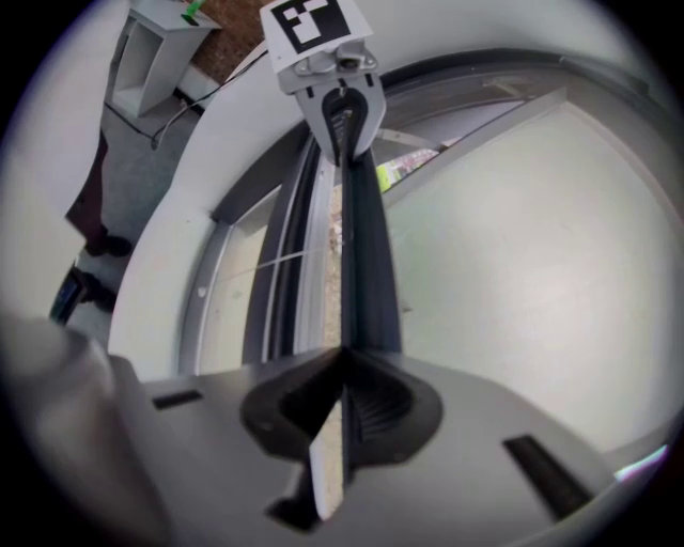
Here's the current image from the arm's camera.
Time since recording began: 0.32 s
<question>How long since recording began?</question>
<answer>0.32 s</answer>
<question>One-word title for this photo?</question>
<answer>Gripper</answer>
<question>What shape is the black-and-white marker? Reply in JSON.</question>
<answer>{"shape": "square"}</answer>
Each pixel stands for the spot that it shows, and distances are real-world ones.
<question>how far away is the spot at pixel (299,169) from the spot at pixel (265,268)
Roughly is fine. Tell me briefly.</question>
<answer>About 19 centimetres, straight-line.</answer>
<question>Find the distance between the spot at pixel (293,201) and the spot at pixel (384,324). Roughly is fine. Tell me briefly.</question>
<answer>Roughly 21 centimetres in a straight line.</answer>
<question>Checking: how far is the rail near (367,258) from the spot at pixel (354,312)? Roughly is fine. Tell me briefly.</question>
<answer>Just about 5 centimetres.</answer>
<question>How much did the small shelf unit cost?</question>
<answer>Can't tell from the photo.</answer>
